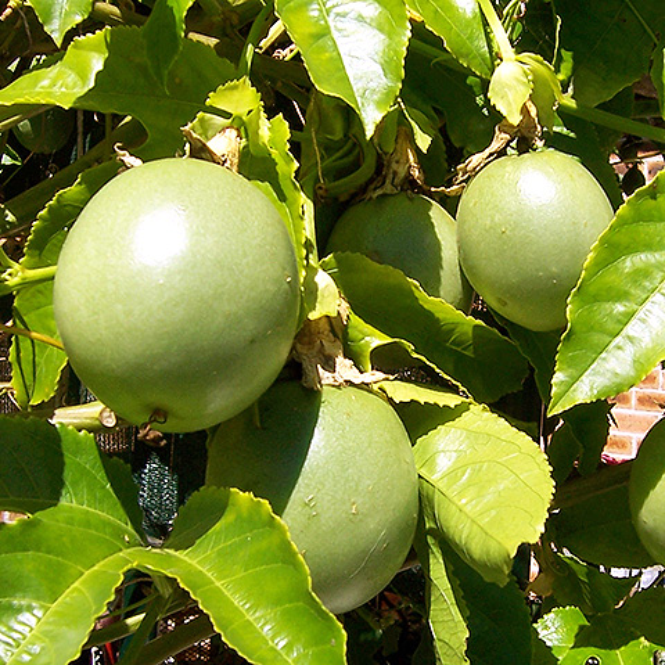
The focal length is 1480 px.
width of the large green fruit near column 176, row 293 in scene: 65 mm
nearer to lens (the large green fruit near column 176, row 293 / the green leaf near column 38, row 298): the large green fruit
